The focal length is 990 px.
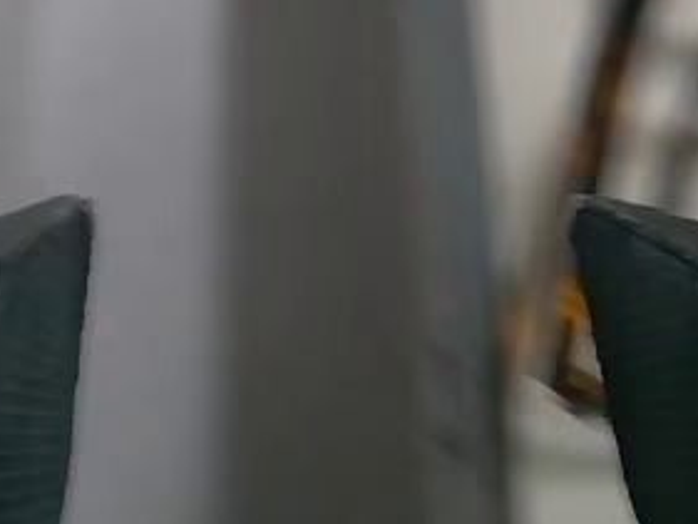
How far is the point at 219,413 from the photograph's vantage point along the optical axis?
123 millimetres

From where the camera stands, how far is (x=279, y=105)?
5.44 inches

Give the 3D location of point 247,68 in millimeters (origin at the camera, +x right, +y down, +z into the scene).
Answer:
(-15, -28, 140)

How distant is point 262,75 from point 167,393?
0.155ft

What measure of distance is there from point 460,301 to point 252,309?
0.03 metres

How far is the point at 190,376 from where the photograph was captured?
0.12m

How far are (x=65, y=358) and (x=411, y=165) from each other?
6.2cm

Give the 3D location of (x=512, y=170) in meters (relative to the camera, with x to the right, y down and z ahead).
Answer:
(0.023, -0.013, 0.141)

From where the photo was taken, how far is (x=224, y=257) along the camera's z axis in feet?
0.43

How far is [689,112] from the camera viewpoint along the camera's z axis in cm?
15.0

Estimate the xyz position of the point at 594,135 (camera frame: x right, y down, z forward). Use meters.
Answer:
(0.035, -0.019, 0.145)

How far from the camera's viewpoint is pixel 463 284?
13.2 centimetres

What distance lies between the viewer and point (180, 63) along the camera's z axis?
139mm

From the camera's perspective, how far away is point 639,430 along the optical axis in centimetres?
9.2

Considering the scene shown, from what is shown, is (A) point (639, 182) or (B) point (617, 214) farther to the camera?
(A) point (639, 182)

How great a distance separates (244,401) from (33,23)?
63 mm

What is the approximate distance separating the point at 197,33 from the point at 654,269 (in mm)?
79

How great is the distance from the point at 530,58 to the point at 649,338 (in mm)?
70

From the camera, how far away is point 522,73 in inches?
5.76
